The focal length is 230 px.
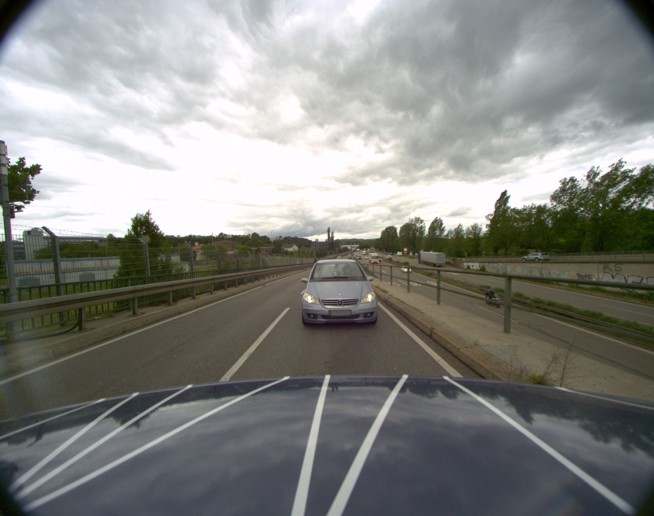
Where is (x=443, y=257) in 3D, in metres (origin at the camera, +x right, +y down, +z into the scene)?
(31.86, -0.86, 63.65)

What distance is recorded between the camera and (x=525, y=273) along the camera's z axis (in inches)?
1628

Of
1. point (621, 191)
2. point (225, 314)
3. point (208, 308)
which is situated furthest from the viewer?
point (621, 191)

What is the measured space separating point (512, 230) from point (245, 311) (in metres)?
59.0

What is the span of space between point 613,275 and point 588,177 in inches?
1078

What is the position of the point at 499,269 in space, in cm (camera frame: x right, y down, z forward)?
(3579, 191, 4811)

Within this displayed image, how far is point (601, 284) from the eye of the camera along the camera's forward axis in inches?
1154

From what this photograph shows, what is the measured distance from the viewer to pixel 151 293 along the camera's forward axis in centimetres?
674

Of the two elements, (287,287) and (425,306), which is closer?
(425,306)

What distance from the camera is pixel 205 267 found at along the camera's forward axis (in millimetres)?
11409

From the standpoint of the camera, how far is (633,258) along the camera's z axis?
31187 mm

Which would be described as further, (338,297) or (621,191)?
(621,191)

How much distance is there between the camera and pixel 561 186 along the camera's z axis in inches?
1821

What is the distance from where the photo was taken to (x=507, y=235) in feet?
176

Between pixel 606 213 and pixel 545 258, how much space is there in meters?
11.2

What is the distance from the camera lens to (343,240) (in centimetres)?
6925

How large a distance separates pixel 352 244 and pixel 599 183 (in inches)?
1978

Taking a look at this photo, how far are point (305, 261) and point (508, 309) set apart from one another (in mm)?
44209

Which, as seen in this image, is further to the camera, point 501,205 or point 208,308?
point 501,205

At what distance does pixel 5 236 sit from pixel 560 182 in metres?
68.8

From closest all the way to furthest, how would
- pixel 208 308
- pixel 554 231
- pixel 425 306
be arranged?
pixel 425 306 < pixel 208 308 < pixel 554 231

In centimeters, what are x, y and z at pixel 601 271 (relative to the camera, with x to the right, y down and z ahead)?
(3485, 141, 2925)

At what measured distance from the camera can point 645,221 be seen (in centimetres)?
3252
